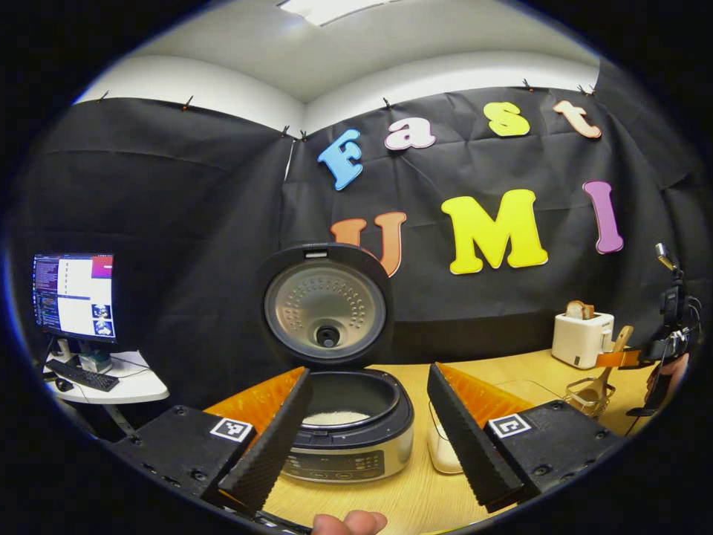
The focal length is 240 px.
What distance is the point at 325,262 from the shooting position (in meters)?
0.331

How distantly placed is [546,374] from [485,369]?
0.644ft

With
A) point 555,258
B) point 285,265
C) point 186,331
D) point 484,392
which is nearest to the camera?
point 484,392

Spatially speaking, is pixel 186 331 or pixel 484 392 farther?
pixel 186 331

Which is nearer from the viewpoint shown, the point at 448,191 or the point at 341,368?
the point at 341,368

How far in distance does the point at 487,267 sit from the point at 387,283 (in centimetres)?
47.7

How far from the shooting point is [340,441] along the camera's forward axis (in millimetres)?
176

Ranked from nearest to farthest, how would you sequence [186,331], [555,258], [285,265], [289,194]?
[285,265]
[555,258]
[186,331]
[289,194]

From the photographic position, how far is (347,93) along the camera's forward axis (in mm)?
1374

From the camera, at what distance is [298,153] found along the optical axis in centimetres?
110.4

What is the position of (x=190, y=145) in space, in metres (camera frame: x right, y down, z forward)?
(-0.718, -0.586, 0.692)

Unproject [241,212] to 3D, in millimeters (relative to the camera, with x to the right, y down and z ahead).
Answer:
(-503, -267, 919)

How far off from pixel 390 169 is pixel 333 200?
28.7 cm

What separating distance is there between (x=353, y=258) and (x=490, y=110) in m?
0.922

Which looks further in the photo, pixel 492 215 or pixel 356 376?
pixel 492 215

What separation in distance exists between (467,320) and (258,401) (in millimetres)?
705

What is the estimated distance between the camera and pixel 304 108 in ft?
5.202

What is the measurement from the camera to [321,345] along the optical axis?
15.03 inches

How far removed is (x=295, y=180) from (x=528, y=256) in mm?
1057

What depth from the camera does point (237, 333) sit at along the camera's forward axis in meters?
0.843

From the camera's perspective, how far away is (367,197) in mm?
911

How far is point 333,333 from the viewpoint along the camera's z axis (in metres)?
0.376

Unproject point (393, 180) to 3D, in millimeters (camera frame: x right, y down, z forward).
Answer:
(139, -382, 857)
